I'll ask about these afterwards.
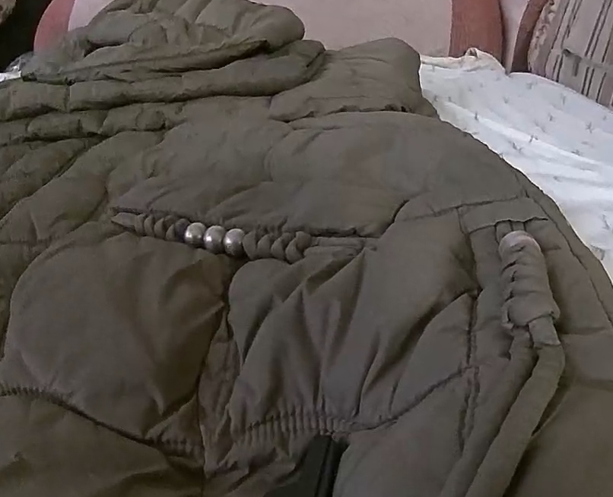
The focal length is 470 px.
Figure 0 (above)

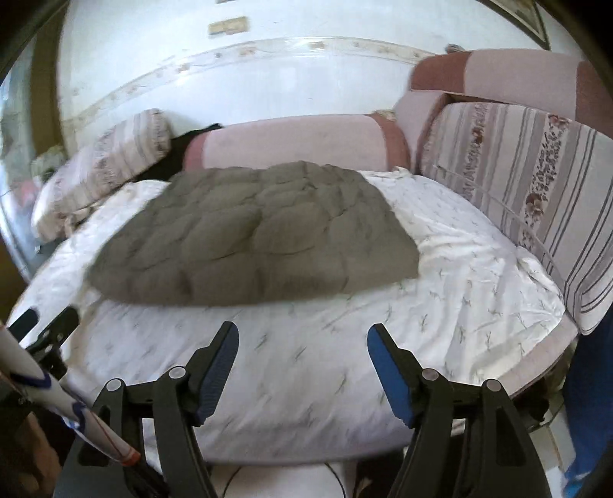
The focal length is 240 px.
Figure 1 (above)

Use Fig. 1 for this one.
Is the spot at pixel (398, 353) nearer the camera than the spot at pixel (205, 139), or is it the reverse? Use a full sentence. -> Of the spot at pixel (398, 353) and the spot at pixel (205, 139), the one in front from the camera's view is the spot at pixel (398, 353).
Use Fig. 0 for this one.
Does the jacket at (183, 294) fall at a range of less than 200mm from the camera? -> yes
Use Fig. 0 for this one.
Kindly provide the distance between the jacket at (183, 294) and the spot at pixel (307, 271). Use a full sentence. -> The direct distance between the jacket at (183, 294) and the spot at pixel (307, 271) works out to 45mm.
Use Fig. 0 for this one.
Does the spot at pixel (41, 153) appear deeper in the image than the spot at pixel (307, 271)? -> yes
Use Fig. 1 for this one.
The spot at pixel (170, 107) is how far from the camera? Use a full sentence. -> The camera is separated from the spot at pixel (170, 107) by 790mm.
